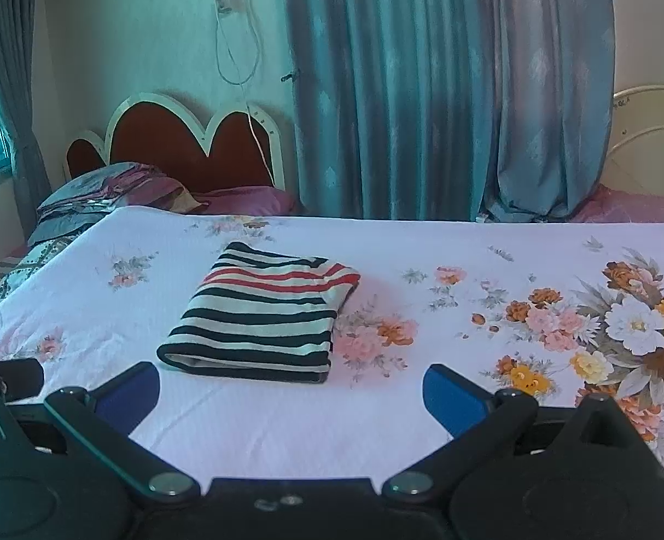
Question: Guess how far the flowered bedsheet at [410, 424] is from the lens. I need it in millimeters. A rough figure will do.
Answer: 417 mm

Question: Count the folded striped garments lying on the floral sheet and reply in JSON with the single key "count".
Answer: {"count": 1}

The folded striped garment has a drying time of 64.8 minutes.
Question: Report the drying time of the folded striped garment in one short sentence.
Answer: The folded striped garment has a drying time of 64.8 minutes.

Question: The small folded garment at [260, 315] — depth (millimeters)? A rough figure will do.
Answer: 542 mm

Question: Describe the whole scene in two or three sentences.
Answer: A black gripper with blue-padded fingers is held over a pale sheet printed with flowers, on which a folded striped cloth item lies. Behind it are blue-grey curtains, a brown headboard with a cream scalloped edge, and some pillows or bedding on the left.

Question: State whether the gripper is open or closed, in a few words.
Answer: The gripper is open.

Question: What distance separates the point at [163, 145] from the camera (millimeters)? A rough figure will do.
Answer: 1979 mm

